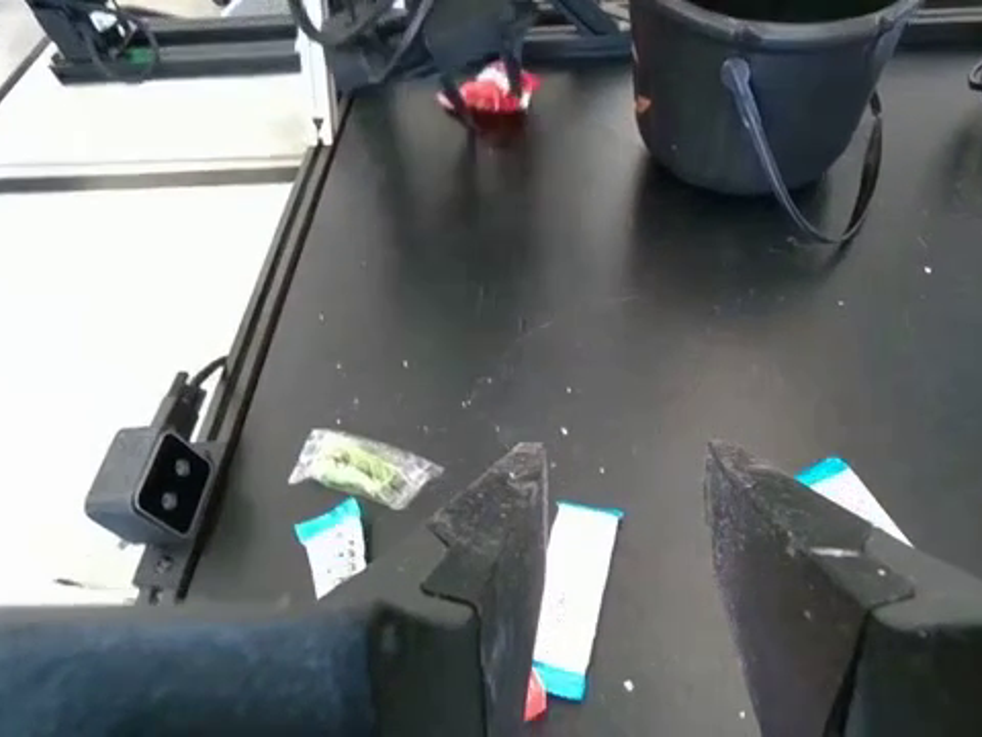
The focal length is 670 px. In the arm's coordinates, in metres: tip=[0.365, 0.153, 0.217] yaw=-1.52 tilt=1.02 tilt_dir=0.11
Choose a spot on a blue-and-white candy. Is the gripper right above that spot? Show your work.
Blue-and-white candy: pixel (575, 574)
Where the gripper would land: (641, 722)
Gap right in the image ≈ -0.026 m
Gap up in the image ≈ 0.059 m
Image right, in the arm's axes = (cos(yaw), sin(yaw)) = (cos(-1.52), sin(-1.52)) = (0.051, -0.999)
Image up, in the arm's axes = (-sin(yaw), cos(yaw)) = (0.999, 0.051)
Move = gap right × image right + gap up × image up = -0.026 × (0.051, -0.999) + 0.059 × (0.999, 0.051) = (0.058, 0.029) m
Target = tip + move = (0.365, 0.153) + (0.058, 0.029) = (0.423, 0.182) m
Length of the move = √(0.058² + 0.029²) = 0.065 m
Lined up (within 0.02 m)? 0.065 ≥ 0.02, so no
